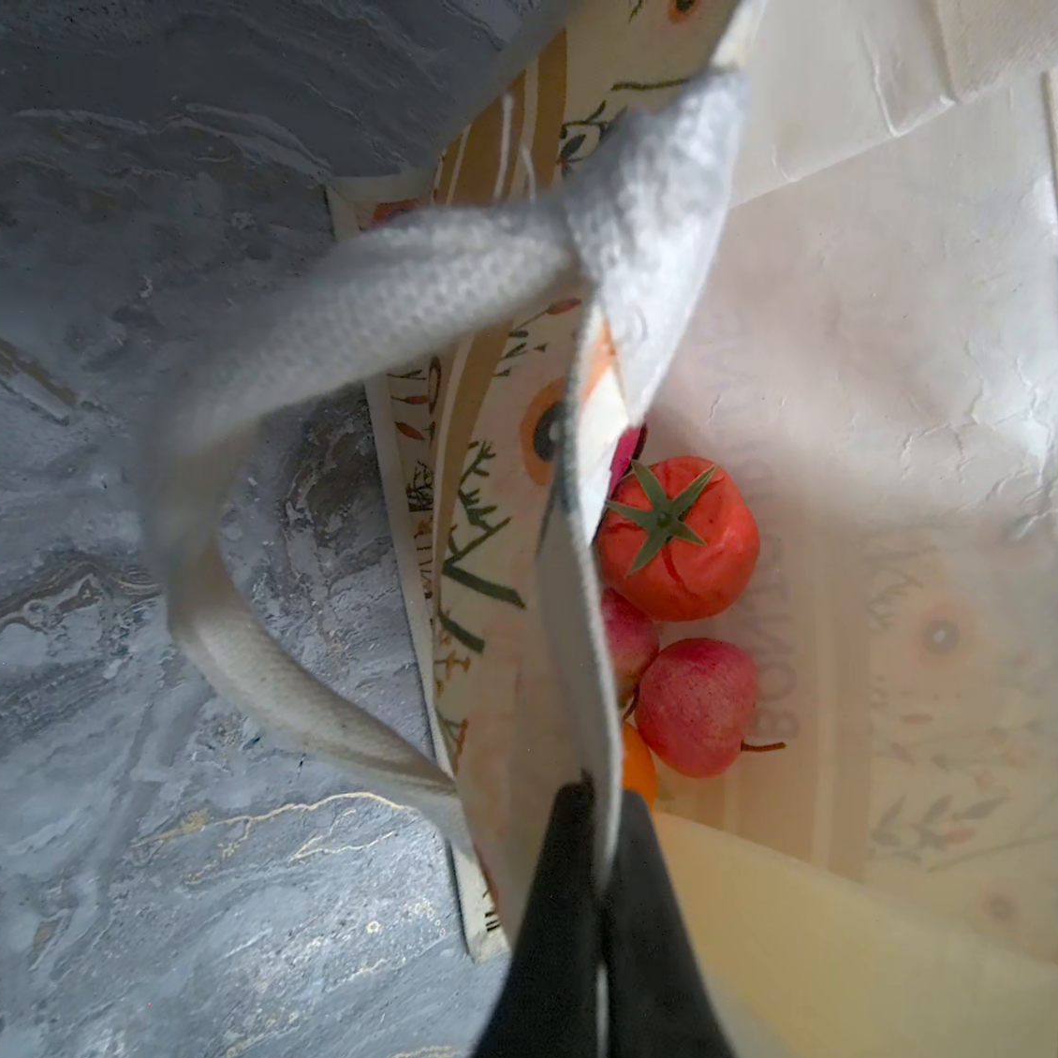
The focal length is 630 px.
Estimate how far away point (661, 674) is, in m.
0.291
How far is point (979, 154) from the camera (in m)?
0.186
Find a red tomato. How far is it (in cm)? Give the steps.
Pixel: (678, 548)
Endpoints: (632, 602), (727, 474)
Size in pixels = √((727 - 632)² + (602 - 474)²) = 159 px
Actual size ≈ 7.1 cm
Distance = focal length × actual size / size in pixels = 630 × 7.1 / 159 = 28.1 cm
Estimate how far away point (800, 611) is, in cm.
31.1
